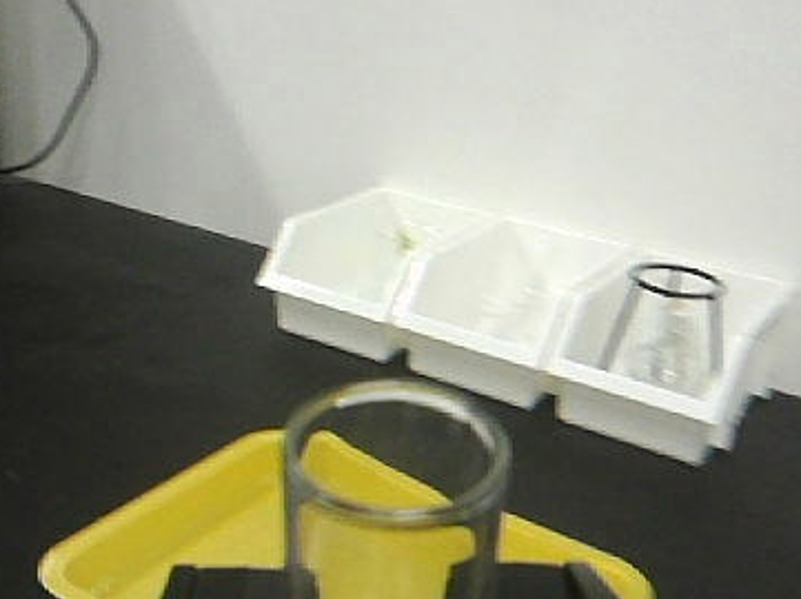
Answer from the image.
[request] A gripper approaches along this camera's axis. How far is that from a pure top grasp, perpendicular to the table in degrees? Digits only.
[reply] 69
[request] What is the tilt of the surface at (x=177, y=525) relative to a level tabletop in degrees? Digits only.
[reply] 66
